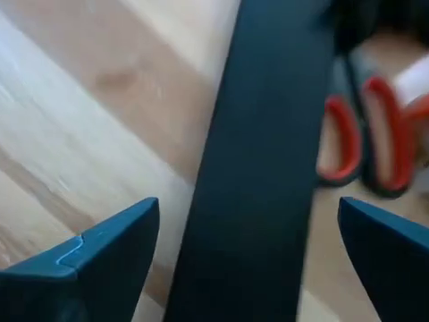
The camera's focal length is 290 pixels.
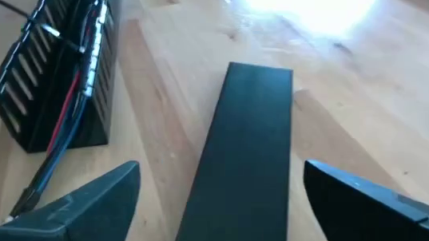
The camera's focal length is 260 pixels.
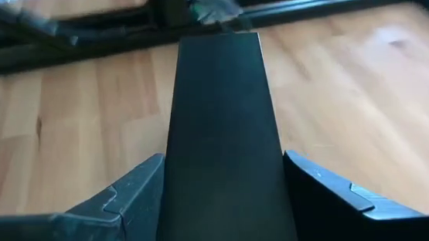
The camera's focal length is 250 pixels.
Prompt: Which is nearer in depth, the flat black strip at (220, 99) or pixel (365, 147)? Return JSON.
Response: {"answer": "flat black strip at (220, 99)"}

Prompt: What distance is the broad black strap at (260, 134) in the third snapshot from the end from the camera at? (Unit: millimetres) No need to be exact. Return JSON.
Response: {"answer_mm": 133}

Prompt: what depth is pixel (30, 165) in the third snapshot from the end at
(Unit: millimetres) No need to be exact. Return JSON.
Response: {"answer_mm": 113}

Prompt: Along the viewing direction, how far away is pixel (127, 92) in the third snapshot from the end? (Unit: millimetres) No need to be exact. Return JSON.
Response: {"answer_mm": 130}

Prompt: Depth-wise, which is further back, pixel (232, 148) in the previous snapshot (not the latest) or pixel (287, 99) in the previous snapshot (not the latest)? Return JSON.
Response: {"answer": "pixel (287, 99) in the previous snapshot (not the latest)"}

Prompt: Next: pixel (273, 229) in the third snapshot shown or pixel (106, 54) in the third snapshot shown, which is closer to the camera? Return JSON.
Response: {"answer": "pixel (273, 229) in the third snapshot shown"}

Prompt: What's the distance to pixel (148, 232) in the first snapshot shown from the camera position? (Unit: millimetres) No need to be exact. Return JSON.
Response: {"answer_mm": 94}

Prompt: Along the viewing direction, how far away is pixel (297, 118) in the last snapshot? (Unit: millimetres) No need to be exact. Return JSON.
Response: {"answer_mm": 264}

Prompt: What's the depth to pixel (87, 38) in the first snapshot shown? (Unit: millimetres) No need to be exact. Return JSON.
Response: {"answer_mm": 130}

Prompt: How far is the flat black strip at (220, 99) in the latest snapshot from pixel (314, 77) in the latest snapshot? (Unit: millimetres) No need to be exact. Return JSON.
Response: {"answer_mm": 217}

